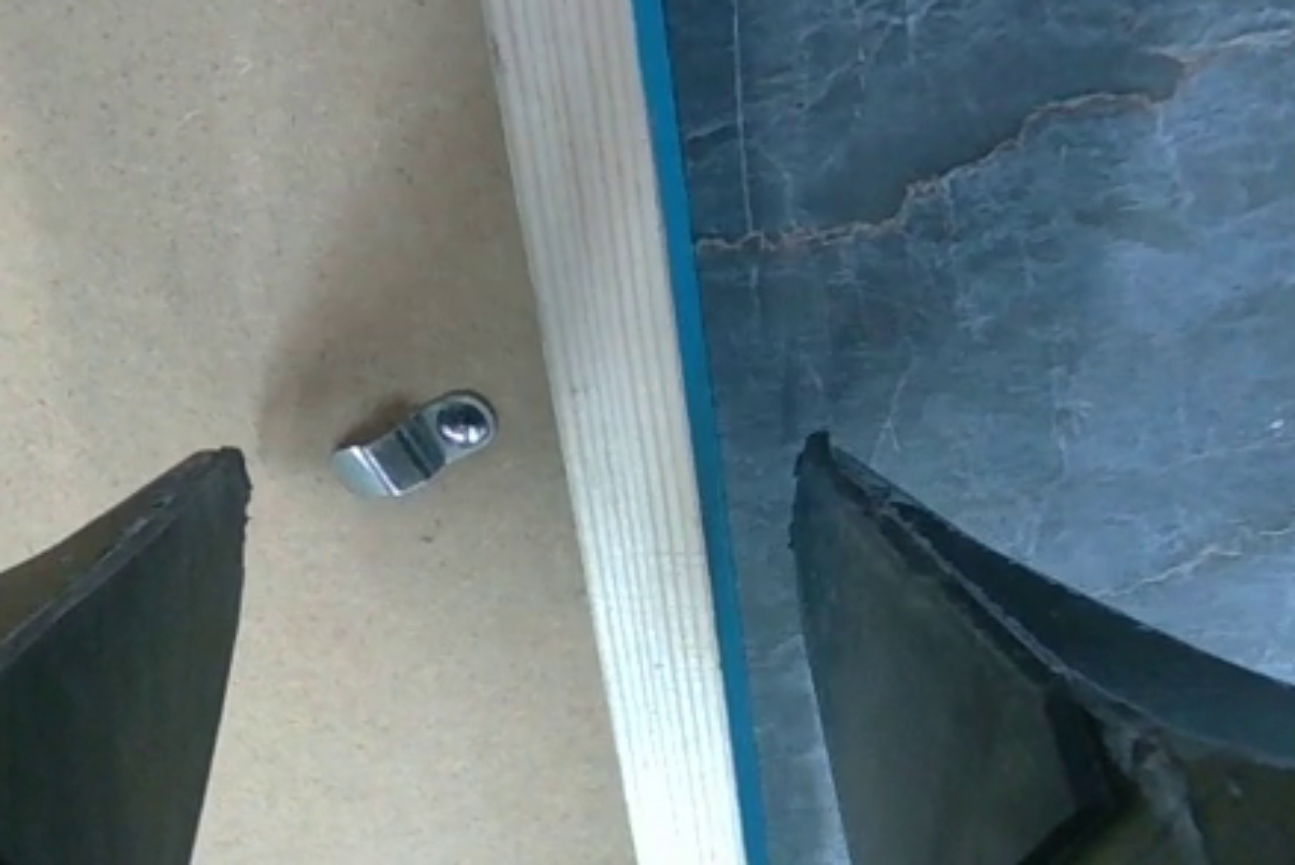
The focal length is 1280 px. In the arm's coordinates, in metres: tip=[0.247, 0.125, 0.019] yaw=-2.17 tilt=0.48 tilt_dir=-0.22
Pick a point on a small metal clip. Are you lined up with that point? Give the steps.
Small metal clip: at (393, 462)
Going straight down, the gripper lands at: (525, 454)
Offset right in the picture ~ -0.015 m
Offset up in the picture ~ -0.001 m
Picture right, in the arm's axes = (cos(yaw), sin(yaw)) = (cos(-2.17), sin(-2.17)) = (-0.564, -0.826)
Picture up, in the arm's axes = (-sin(yaw), cos(yaw)) = (0.826, -0.564)
Move = offset right * picture right + offset up * picture up = -0.015 * (-0.564, -0.826) + (-0.001) * (0.826, -0.564) = (0.008, 0.013) m
Goal = tip + move = (0.247, 0.125) + (0.008, 0.013) = (0.255, 0.138) m
Distance to move = sqrt(0.008**2 + 0.013**2) = 0.015 m
Lined up (within 0.02 m)? 0.015 < 0.02, so yes
